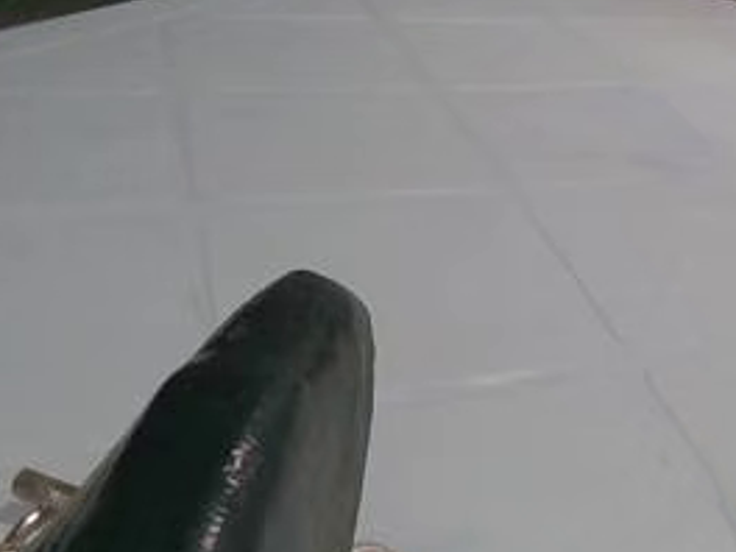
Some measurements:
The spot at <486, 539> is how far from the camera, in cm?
23.6 cm
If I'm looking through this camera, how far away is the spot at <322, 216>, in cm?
37.5 cm
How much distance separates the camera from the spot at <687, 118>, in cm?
51.2 cm
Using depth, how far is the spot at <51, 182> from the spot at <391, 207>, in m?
0.108 m
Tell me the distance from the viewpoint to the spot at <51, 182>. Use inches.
14.8 in
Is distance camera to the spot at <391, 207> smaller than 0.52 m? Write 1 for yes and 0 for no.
1
